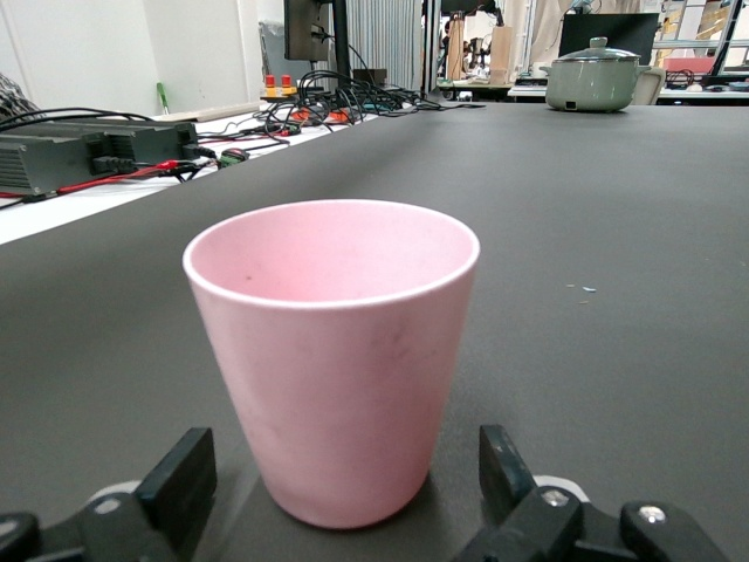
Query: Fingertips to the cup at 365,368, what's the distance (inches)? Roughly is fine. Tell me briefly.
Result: The distance separating the cup at 365,368 from the fingertips is 3 inches.
